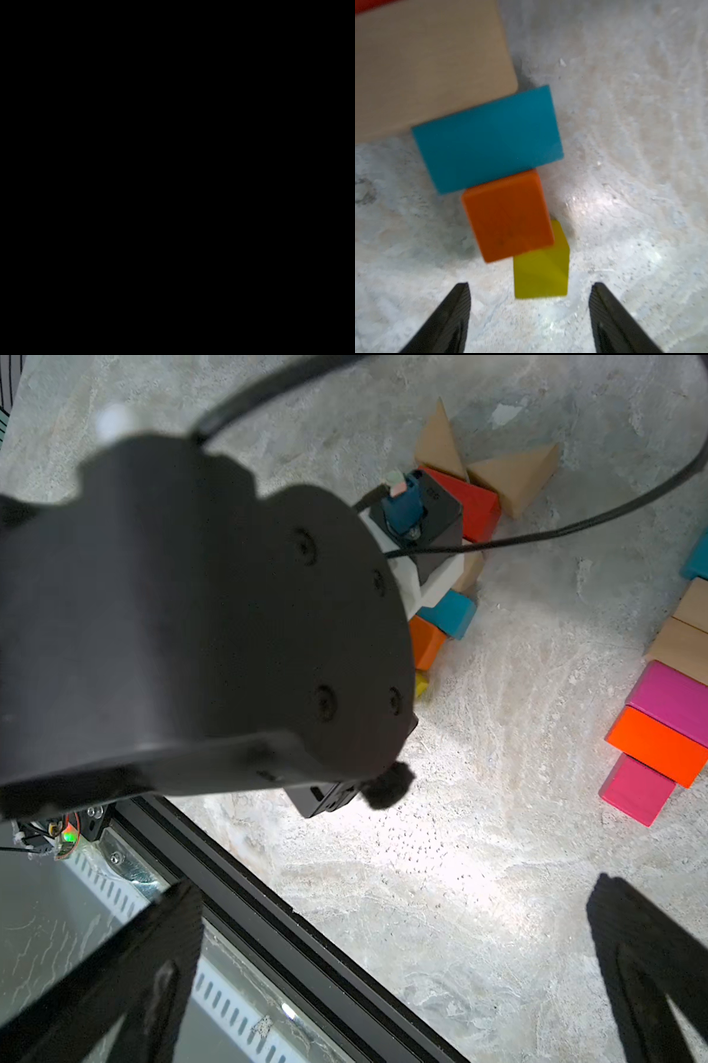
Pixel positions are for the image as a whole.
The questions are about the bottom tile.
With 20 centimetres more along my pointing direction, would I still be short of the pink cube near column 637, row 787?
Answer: No.
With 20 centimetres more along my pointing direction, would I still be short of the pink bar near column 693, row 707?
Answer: No.
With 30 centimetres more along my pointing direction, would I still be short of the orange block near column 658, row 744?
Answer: No.
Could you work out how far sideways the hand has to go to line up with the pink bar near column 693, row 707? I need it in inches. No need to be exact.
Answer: Approximately 7 inches right.
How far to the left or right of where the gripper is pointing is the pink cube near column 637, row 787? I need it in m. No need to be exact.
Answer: 0.15 metres right.
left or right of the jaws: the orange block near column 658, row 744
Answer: Right.
